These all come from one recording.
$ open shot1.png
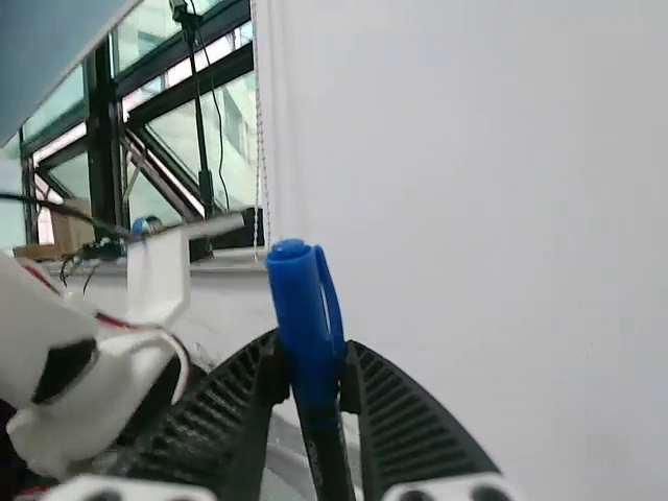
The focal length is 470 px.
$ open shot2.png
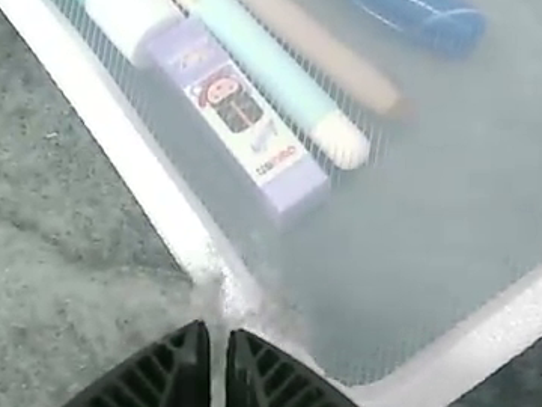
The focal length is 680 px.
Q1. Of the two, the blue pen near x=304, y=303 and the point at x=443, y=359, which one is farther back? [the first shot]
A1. point at x=443, y=359

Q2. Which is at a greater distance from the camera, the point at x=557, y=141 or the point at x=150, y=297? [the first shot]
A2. point at x=557, y=141

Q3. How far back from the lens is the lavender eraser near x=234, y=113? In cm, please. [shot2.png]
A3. 18.7

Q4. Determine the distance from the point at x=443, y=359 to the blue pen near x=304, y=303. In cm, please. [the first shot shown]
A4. 42.0

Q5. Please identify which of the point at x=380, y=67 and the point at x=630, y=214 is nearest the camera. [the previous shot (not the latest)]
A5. point at x=630, y=214

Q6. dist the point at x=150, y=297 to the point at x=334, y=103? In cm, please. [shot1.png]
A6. 50.3

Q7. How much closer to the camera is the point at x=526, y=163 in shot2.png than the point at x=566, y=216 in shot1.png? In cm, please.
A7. 24.1

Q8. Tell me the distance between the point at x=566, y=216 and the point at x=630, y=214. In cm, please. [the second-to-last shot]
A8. 5.1

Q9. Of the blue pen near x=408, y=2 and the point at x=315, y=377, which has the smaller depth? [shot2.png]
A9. point at x=315, y=377

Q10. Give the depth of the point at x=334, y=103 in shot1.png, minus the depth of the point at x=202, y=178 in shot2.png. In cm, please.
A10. 43.8

